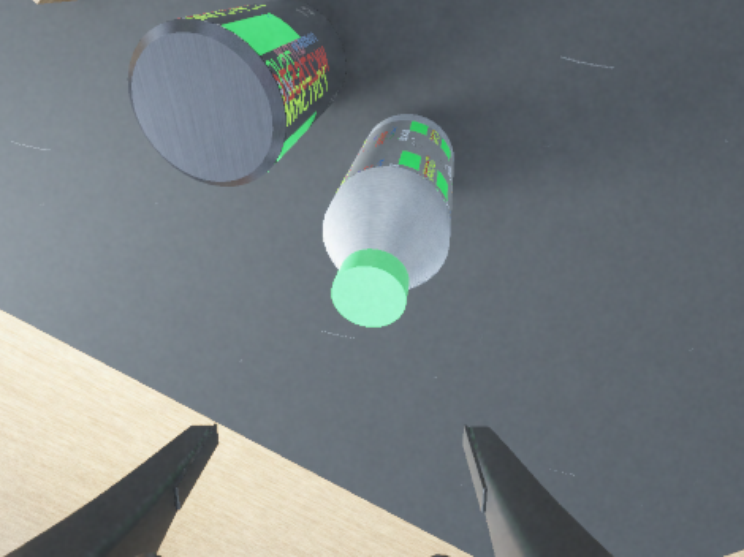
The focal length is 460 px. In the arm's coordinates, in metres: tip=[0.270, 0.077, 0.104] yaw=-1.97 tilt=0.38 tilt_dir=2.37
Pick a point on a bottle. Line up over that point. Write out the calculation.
Bottle: at (390, 219)
Going straight down, the gripper lands at: (383, 271)
Gap right in the image ≈ -0.001 m
Gap up in the image ≈ 0.007 m
Image right, in the arm's axes = (cos(yaw), sin(yaw)) = (cos(-1.97), sin(-1.97)) = (-0.389, -0.921)
Image up, in the arm's axes = (-sin(yaw), cos(yaw)) = (0.921, -0.389)
Move = gap right × image right + gap up × image up = -0.001 × (-0.389, -0.921) + 0.007 × (0.921, -0.389) = (0.007, -0.002) m
Goal = tip + move = (0.270, 0.077) + (0.007, -0.002) = (0.277, 0.075) m
Distance to move = √(0.007² + (-0.002)²) = 0.007 m
Lined up already (within 0.02 m)? 0.007 < 0.02, so yes
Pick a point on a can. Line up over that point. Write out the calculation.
Can: at (235, 87)
Going straight down, the gripper lands at: (383, 271)
Gap right in the image ≈ -0.062 m
Gap up in the image ≈ 0.056 m
Image right, in the arm's axes = (cos(yaw), sin(yaw)) = (cos(-1.97), sin(-1.97)) = (-0.389, -0.921)
Image up, in the arm's axes = (-sin(yaw), cos(yaw)) = (0.921, -0.389)
Move = gap right × image right + gap up × image up = -0.062 × (-0.389, -0.921) + 0.056 × (0.921, -0.389) = (0.076, 0.035) m
Goal = tip + move = (0.270, 0.077) + (0.076, 0.035) = (0.346, 0.112) m
Distance to move = √(0.076² + 0.035²) = 0.084 m
Lined up already (within 0.02 m)? 0.084 ≥ 0.02, so no
